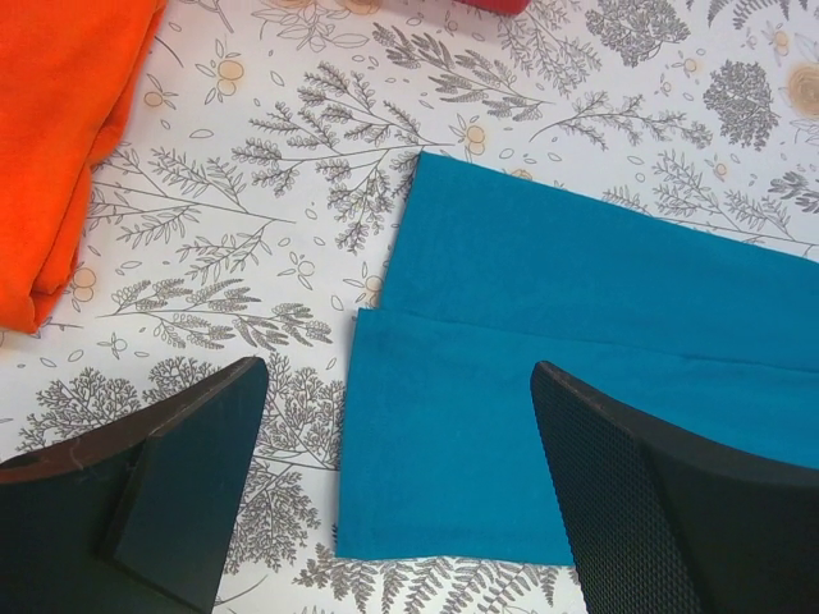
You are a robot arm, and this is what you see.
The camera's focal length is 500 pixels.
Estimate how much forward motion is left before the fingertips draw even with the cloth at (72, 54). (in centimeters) 15.2 cm
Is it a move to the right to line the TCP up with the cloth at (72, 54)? no
